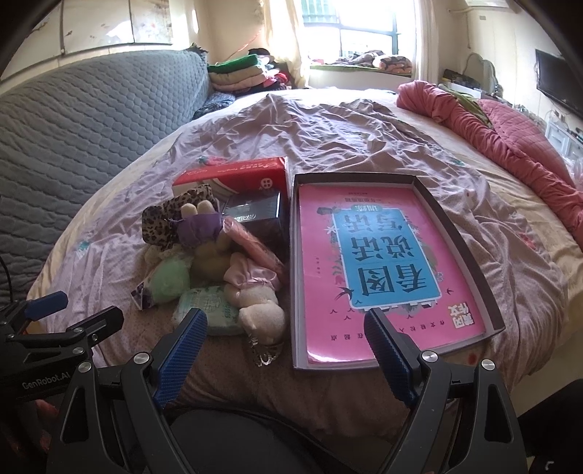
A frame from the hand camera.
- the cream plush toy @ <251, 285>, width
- 44 mm
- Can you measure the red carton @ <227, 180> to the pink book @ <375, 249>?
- 220 mm
